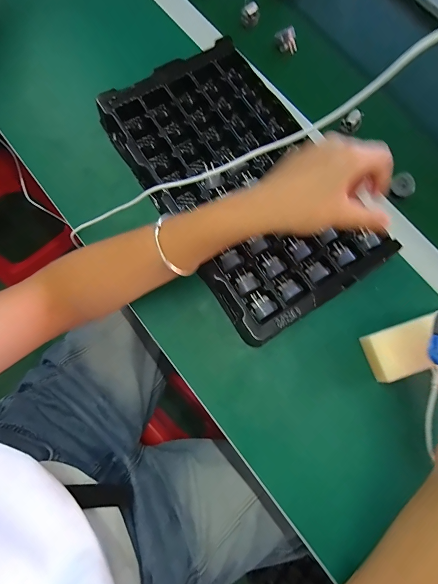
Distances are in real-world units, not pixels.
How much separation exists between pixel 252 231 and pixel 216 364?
160 mm

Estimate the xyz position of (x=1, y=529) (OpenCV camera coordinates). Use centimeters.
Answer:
(-15.3, 16.8, 22.6)

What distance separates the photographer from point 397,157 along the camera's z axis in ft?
2.214

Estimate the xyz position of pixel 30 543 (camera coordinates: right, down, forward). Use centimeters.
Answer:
(-13.9, 18.5, 23.5)

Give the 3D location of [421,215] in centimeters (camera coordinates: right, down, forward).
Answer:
(43.9, -16.6, 69.5)

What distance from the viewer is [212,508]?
457 mm

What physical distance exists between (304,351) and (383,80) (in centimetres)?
25.5

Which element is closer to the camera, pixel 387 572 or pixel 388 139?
pixel 387 572

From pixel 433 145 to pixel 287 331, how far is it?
56.9 centimetres

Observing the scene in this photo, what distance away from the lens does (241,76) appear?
434 millimetres

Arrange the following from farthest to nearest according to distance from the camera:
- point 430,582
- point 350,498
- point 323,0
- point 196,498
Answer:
1. point 323,0
2. point 196,498
3. point 350,498
4. point 430,582

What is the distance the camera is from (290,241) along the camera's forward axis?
36.7 centimetres

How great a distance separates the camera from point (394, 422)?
339 mm

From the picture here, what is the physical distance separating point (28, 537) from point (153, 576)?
0.830ft

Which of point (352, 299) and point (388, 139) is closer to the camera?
point (352, 299)

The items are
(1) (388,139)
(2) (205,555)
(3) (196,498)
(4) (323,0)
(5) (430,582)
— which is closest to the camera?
(5) (430,582)

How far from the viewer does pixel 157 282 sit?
33.9 cm

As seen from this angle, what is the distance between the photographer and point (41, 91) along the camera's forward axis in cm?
53.5

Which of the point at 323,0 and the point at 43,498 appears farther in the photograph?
the point at 323,0

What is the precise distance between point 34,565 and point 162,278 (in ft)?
0.809

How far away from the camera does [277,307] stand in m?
0.348

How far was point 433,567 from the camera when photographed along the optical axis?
242 mm

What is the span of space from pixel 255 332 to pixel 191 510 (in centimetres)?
30.5
